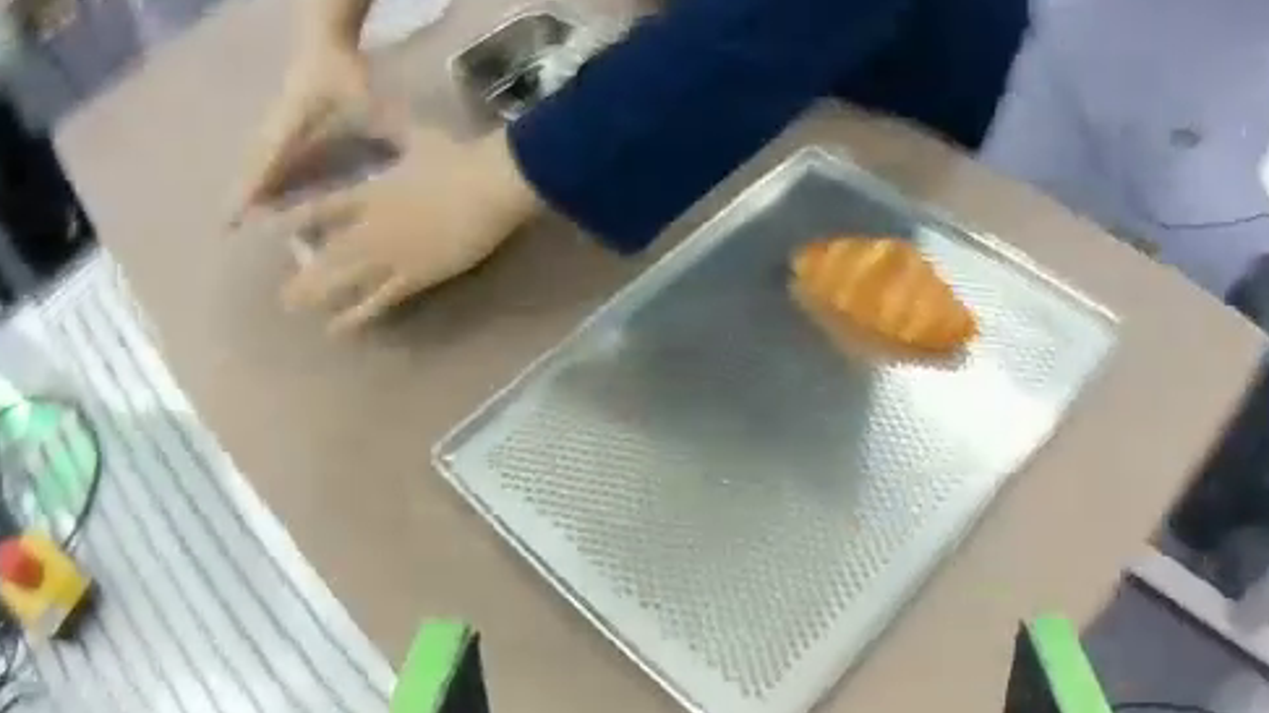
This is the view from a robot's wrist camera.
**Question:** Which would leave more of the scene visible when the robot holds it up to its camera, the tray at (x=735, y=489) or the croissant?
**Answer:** the croissant

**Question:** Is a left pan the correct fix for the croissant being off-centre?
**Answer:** no

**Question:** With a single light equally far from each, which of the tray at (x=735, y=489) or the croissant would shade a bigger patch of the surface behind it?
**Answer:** the tray

